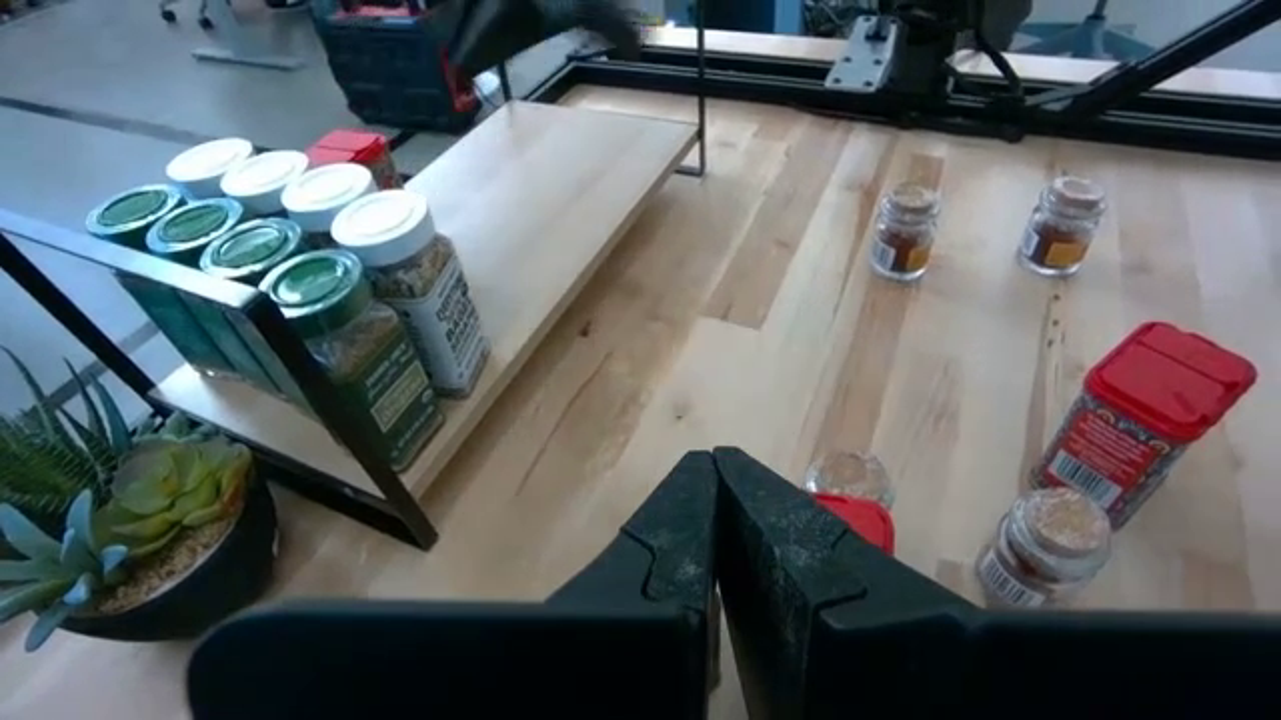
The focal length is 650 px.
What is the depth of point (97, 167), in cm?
268.9
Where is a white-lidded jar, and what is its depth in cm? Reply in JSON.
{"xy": [197, 169], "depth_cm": 34.3}
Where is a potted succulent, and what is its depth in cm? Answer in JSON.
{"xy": [135, 509], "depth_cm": 28.8}
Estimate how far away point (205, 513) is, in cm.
29.2
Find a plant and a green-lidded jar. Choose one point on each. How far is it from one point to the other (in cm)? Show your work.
Plant: at (51, 581), depth ≈ 25.8 cm
Green-lidded jar: at (349, 327), depth ≈ 27.4 cm
Gap in the image plane ≈ 15.3 cm
Depth gap = 27.4 - 25.8 = 1.6 cm
Total distance = sqrt(gap in the image plane^2 + depth gap^2) = sqrt(15.3^2 + 1.6^2) = 15.4 cm
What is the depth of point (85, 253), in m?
0.24
